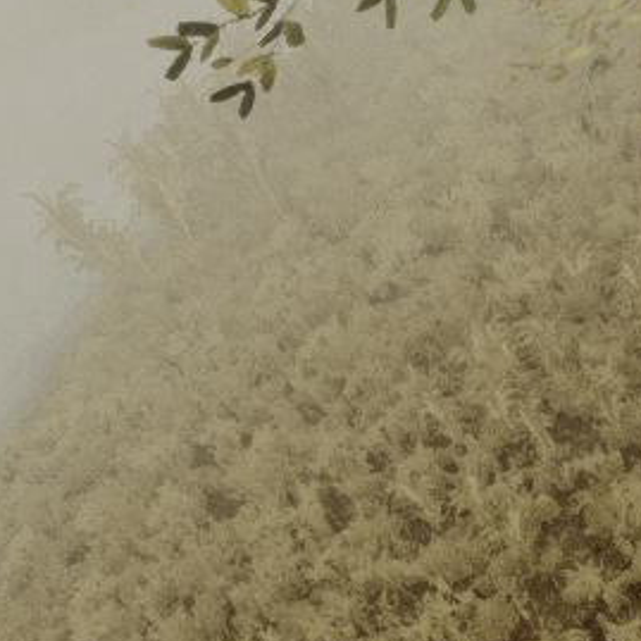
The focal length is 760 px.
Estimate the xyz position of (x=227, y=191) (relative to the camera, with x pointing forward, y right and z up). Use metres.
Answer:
(13.89, -1.60, 2.09)

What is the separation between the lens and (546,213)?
883 cm

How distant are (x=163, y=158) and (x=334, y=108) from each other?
3008mm

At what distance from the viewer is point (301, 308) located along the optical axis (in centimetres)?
967

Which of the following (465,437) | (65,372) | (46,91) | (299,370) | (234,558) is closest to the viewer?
(465,437)

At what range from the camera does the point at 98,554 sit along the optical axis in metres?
8.24

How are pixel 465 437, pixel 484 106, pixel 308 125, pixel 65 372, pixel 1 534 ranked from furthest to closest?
pixel 308 125
pixel 65 372
pixel 484 106
pixel 1 534
pixel 465 437

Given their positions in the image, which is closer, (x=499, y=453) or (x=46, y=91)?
(x=499, y=453)

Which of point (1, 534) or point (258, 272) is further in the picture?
point (258, 272)

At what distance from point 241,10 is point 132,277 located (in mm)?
9875

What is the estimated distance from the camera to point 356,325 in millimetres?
8529

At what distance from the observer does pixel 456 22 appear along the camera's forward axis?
13.4 meters

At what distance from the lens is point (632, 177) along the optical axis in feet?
27.4

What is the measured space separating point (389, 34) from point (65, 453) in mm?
8468

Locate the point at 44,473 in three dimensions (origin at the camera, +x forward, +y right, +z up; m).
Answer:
(10.64, -3.91, -2.20)

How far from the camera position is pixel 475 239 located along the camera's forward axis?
8.74m

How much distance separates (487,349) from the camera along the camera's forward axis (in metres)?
7.01

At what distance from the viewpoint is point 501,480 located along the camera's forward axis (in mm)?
6708

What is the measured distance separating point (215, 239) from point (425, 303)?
4.77m

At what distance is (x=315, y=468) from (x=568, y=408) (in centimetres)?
238

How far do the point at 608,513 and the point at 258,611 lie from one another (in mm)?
3258

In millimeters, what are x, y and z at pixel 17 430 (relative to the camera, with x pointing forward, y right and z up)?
(11018, -4387, -1640)

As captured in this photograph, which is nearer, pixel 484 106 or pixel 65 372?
pixel 484 106
